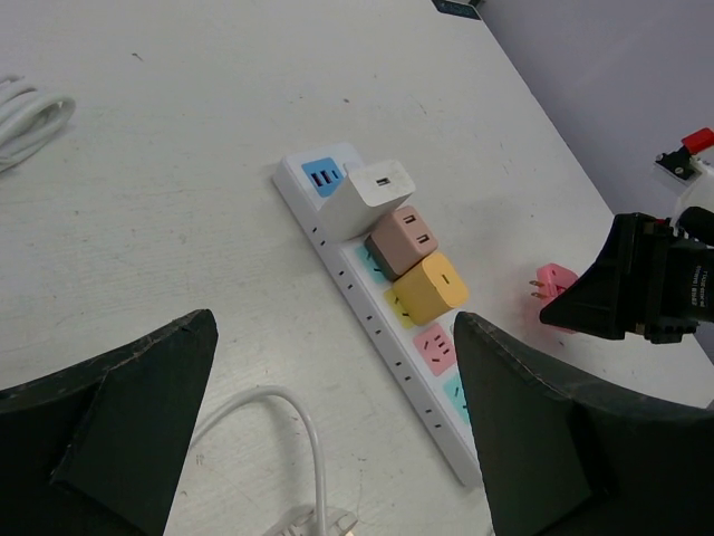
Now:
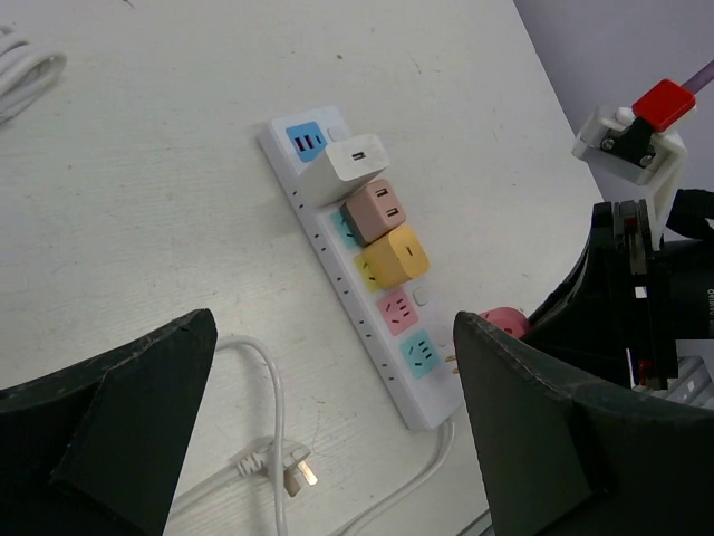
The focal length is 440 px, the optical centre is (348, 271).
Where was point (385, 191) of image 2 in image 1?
[413, 218]
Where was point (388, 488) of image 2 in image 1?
out of view
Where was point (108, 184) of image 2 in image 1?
[118, 229]
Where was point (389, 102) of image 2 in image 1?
[399, 140]
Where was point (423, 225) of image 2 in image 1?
[448, 259]
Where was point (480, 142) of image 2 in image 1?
[492, 176]
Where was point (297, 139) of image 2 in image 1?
[313, 174]
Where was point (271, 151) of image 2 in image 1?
[287, 189]
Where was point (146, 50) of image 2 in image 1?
[156, 98]
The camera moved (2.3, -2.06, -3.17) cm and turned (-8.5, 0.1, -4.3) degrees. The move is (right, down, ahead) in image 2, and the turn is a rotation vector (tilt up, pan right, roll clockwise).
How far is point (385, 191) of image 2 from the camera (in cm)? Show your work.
Same point in image 1: (413, 218)
Lens distortion: small
Without the rotation = (413, 218) rotated by (8.5, -0.1, 4.3) degrees = (420, 155)
Disparity in y = 155 − 191 = -36 px
Pixels from centre = 155 − 271 = -116 px
Depth = (focal length × move down − pixels from centre × move ahead) ÷ disparity = (440 × (-2.06) − (-116) × (-3.17)) ÷ (-36) = (-906.4 − 367.72) ÷ (-36) = -1274.12 ÷ (-36) = 35.4 cm
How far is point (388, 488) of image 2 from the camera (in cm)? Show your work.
Same point in image 1: out of view, so can't triangulate
Estimated depth ≈ 36.4 cm
